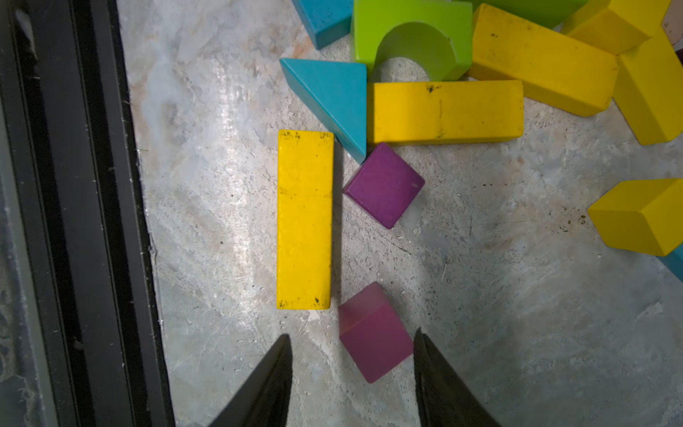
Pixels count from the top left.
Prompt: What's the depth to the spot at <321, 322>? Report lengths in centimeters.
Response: 15.3 cm

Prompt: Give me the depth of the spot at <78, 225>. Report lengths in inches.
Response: 5.3 in

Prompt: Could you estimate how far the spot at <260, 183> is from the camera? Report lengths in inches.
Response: 5.6 in

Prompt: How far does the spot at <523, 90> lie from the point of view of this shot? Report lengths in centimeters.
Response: 14.9 cm

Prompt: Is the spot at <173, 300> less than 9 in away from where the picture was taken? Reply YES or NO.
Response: YES

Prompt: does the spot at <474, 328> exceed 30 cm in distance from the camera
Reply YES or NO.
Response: NO

